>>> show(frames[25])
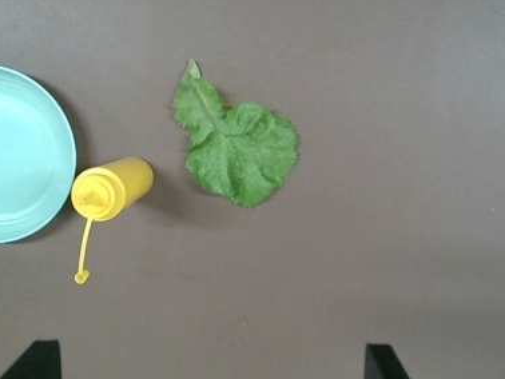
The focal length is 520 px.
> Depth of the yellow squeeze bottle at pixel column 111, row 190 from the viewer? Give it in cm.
44.1
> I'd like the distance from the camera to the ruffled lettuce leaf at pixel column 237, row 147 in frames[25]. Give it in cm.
57.0
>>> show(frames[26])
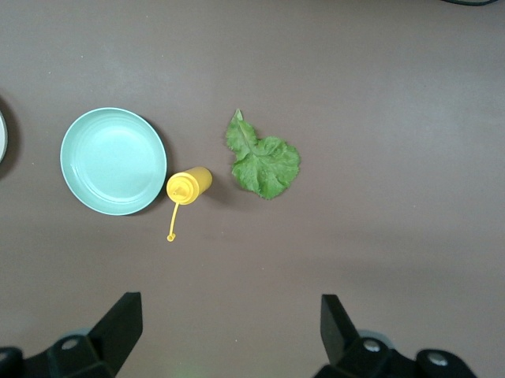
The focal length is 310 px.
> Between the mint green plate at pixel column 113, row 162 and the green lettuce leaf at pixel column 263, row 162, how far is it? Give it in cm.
28.4
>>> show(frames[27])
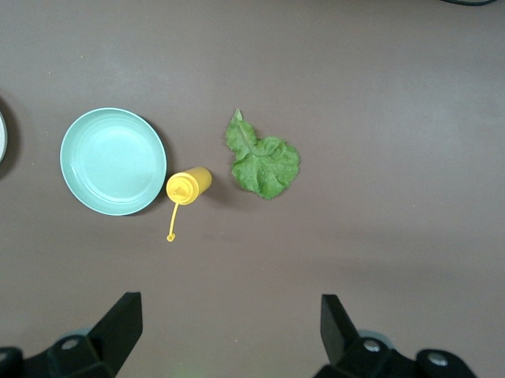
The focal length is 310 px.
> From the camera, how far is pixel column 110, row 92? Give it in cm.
56.1
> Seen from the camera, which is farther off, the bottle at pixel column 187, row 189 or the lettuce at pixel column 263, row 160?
lettuce
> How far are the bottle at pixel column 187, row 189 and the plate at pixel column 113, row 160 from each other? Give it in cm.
23.3
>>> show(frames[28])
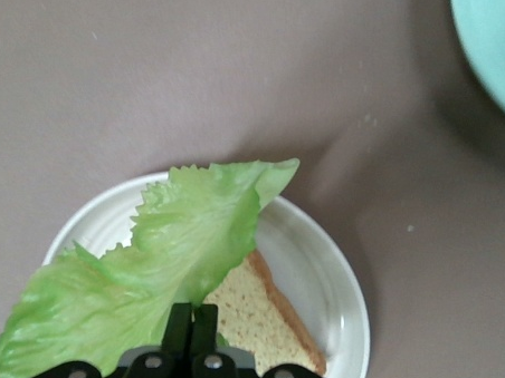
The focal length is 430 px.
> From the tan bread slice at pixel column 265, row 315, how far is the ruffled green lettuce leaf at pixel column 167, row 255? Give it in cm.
11.0
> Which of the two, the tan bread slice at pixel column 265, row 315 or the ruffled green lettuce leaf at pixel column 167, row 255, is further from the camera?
tan bread slice
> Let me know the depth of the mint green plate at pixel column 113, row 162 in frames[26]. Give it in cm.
57.7
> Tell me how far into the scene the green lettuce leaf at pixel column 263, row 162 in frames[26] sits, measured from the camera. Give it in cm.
56.0
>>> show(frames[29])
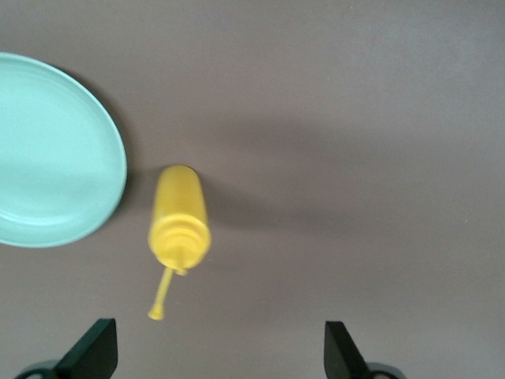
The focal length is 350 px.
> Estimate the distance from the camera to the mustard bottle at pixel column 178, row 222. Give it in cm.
27.5
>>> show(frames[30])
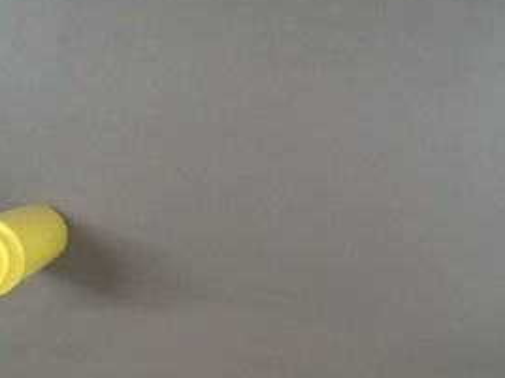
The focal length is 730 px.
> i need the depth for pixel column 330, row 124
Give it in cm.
55.4
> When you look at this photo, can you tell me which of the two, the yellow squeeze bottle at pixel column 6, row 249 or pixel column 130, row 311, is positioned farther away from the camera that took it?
pixel column 130, row 311
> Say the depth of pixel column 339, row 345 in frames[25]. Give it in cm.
61.6
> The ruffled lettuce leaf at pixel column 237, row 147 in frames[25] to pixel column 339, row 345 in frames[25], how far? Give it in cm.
26.4
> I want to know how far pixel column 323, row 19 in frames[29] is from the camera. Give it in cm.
37.1
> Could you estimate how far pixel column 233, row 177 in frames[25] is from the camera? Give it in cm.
57.4
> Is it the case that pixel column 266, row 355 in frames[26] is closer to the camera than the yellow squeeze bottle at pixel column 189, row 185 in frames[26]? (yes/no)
no
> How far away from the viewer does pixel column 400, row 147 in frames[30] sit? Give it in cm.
55.6
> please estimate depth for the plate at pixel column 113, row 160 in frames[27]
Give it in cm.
57.6
